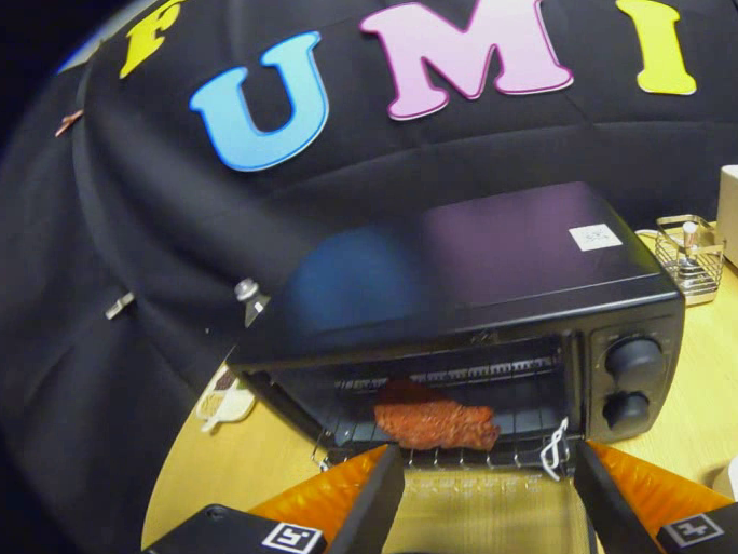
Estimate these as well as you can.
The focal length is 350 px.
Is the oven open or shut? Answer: Open
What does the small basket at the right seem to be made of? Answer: It seems to be made of metal wire.
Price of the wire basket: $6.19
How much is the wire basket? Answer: $6.19
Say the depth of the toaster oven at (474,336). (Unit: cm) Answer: 18.3 centimetres
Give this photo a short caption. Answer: Robot gripper facing a countertop oven with food inside
